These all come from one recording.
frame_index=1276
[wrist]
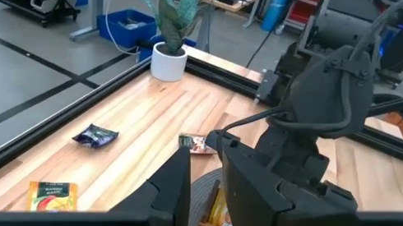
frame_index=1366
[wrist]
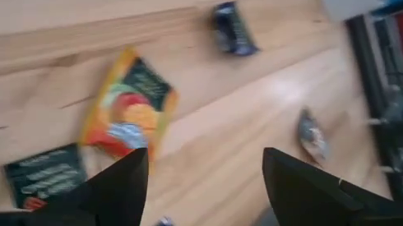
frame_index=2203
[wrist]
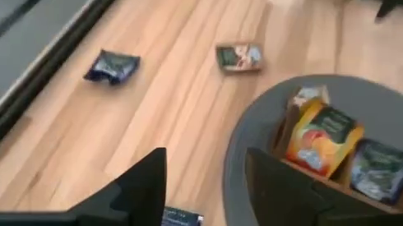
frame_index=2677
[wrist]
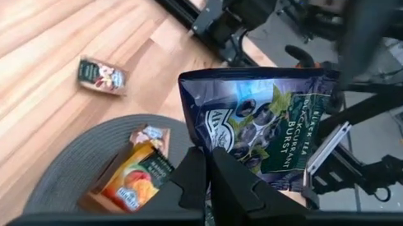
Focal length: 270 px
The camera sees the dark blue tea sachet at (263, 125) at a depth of 11.3 centimetres.
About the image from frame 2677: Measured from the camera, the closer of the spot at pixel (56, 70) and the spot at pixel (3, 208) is the spot at pixel (3, 208).
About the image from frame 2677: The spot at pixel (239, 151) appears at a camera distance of 11.2 centimetres.
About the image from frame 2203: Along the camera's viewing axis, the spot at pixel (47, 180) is 29.6 centimetres out.
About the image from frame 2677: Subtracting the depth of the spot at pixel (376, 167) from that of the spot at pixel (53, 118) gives -45.0 centimetres.
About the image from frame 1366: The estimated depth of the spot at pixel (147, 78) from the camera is 20.0 centimetres.
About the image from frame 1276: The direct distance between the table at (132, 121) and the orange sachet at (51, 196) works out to 22.6 centimetres.
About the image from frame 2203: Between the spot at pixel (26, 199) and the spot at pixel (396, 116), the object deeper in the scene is the spot at pixel (396, 116).
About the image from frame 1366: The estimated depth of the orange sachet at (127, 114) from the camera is 18.5 centimetres.
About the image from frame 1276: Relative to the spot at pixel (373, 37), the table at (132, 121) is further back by 29.9 centimetres.
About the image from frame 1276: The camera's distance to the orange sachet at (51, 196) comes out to 37.1 centimetres.
